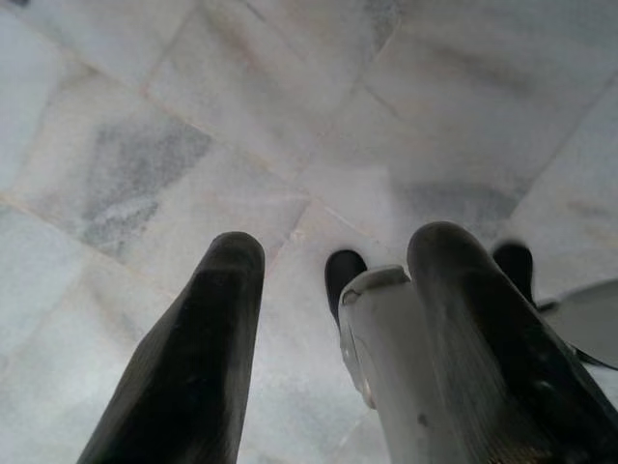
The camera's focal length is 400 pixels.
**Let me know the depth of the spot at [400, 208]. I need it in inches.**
24.0 inches

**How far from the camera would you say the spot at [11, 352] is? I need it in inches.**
24.7 inches

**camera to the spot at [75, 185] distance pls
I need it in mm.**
614 millimeters

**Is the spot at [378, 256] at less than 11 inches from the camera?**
no

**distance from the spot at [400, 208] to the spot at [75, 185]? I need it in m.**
0.511 meters

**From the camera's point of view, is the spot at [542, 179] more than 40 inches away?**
no

